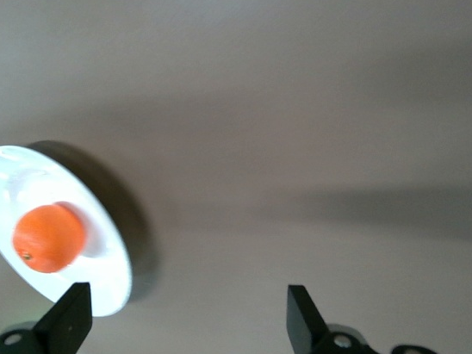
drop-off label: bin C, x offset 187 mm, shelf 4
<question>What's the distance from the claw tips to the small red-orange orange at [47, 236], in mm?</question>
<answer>232 mm.</answer>
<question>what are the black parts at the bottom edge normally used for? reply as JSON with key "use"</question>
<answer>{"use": "gripping and holding objects"}</answer>
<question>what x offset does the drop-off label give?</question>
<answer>The x offset is 187 mm.</answer>
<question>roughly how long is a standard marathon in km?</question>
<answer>About 42.2 km</answer>
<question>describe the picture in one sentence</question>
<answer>An orange fruit sits on a white plate at the left of a plain greyish surface, with two black gripper fingers showing at the bottom edge.</answer>
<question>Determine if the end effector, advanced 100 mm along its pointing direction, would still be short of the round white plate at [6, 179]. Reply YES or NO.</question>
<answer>YES.</answer>
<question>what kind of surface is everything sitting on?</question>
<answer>It's a plain, smooth greyish-beige surface with soft shadows across it.</answer>
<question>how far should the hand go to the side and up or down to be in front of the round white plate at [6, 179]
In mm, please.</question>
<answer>222 mm left / 26 mm up.</answer>
